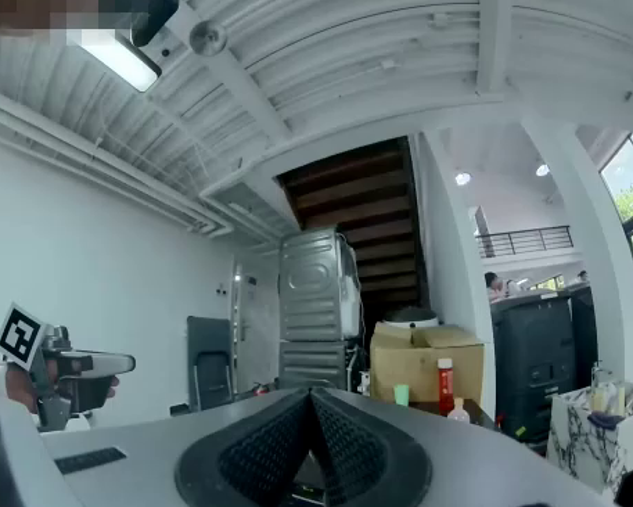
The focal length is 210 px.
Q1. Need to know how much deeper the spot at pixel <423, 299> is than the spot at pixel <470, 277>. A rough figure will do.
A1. 1.6 m.

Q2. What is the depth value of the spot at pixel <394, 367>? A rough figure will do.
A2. 0.9 m.

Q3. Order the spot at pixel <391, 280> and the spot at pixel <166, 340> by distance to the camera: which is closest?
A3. The spot at pixel <166, 340>.

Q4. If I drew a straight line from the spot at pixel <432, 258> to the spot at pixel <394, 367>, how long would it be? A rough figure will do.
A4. 1.7 m.

